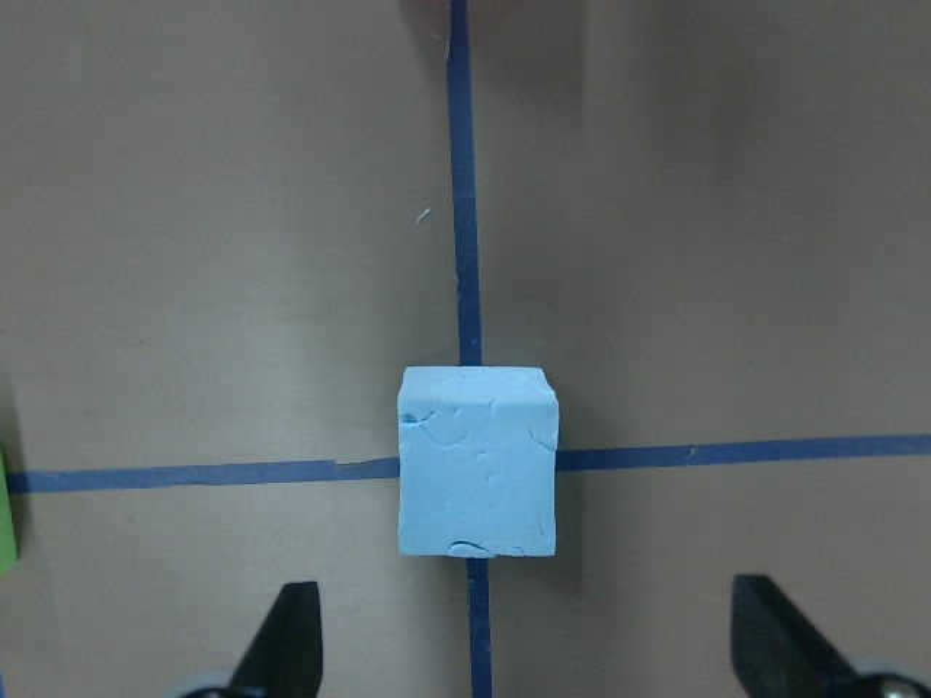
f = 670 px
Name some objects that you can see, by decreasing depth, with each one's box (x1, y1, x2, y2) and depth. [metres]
1. green block: [0, 451, 17, 574]; 0.309 m
2. light blue foam block: [397, 366, 559, 557]; 0.247 m

